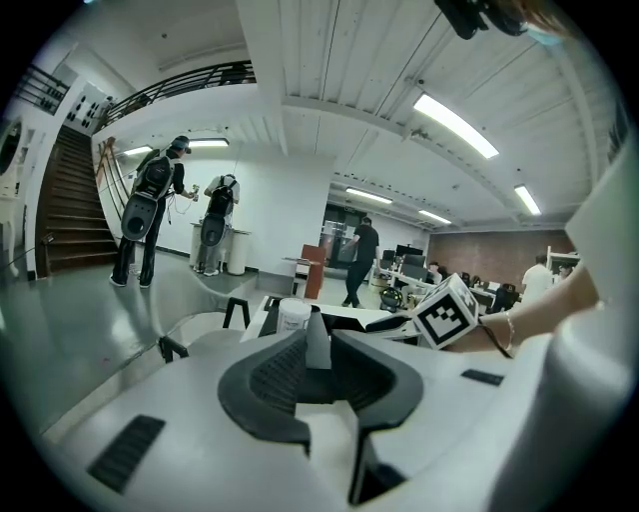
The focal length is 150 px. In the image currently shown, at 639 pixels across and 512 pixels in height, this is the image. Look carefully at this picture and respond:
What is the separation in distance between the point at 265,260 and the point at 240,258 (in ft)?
1.825

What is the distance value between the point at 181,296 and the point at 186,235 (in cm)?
309.1

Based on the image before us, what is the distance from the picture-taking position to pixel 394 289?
296.1 cm

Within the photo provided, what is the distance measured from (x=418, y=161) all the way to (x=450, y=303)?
10.522ft

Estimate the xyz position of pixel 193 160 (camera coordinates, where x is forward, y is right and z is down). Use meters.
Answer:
(2.503, -2.855, -2.188)

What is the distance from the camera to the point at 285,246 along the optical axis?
114.82 inches

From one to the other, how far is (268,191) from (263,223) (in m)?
0.653

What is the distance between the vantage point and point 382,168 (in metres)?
2.829

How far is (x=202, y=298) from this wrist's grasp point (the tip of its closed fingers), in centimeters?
92.3

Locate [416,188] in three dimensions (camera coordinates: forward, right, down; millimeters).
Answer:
(3191, 2460, -1693)

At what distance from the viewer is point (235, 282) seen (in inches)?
81.20

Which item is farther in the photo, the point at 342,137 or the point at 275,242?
the point at 275,242

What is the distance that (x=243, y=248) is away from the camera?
242.7 centimetres

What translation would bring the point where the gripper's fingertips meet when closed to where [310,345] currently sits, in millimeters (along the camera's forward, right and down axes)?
(146, -23, 113)

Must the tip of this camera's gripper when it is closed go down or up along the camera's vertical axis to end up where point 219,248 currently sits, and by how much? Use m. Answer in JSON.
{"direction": "up", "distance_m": 0.174}

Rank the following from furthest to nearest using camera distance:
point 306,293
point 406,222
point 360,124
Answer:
1. point 406,222
2. point 306,293
3. point 360,124

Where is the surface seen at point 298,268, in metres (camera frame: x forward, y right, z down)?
(2.478, -0.337, 0.205)

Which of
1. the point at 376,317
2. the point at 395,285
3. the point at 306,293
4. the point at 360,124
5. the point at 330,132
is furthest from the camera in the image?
the point at 395,285

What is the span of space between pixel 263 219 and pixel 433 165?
11.283ft

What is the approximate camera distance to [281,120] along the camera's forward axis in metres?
1.693

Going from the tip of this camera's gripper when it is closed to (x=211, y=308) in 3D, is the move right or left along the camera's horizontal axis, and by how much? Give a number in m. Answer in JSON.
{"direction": "left", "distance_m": 0.647}

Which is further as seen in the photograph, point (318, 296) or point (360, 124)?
point (318, 296)

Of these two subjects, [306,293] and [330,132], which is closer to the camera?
[330,132]

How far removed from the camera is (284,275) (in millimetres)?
2935

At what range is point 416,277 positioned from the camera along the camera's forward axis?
2.521 metres

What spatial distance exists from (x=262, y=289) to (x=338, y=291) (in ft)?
6.297

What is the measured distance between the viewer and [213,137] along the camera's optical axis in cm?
226.0
